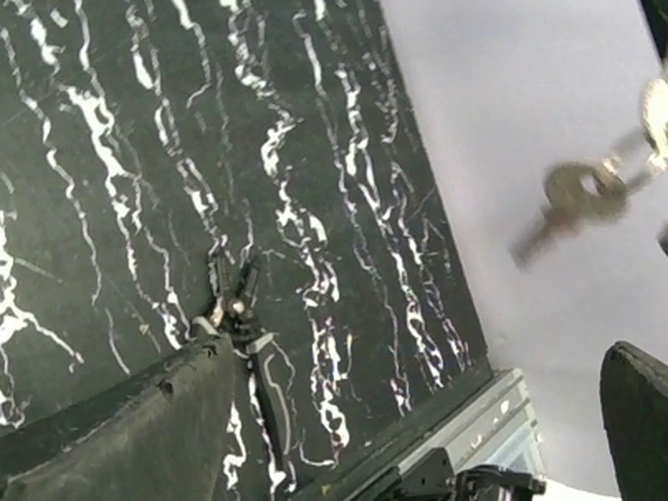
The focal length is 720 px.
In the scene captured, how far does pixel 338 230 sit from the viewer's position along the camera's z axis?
2.193ft

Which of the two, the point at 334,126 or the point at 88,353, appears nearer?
the point at 88,353

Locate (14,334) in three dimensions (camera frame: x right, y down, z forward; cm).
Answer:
(-18.3, 4.9, 43.6)

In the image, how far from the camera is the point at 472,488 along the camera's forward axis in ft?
1.794

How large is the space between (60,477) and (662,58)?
15.1 cm

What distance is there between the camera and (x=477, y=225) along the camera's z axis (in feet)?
2.691

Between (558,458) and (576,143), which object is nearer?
(576,143)

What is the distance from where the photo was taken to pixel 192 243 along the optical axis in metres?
0.543

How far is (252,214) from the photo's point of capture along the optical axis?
0.593 meters

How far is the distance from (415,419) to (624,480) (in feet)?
1.904

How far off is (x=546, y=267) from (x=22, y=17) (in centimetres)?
54.9

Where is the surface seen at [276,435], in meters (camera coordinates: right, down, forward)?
(-0.042, 0.143, 0.556)

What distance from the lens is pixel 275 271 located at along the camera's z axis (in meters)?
0.597

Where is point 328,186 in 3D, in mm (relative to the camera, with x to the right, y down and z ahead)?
(-3, -59, 672)

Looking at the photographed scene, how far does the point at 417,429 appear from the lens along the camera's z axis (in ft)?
2.258

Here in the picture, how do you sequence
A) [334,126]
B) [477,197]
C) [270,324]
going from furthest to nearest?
[477,197] → [334,126] → [270,324]

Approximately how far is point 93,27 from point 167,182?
117 millimetres

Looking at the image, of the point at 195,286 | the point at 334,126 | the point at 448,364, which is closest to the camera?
the point at 195,286

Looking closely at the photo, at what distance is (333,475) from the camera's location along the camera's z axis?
1.953ft

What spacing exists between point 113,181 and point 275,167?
0.510 ft

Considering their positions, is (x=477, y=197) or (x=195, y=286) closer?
(x=195, y=286)

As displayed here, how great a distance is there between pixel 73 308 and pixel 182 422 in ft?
1.211

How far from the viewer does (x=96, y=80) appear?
20.27 inches
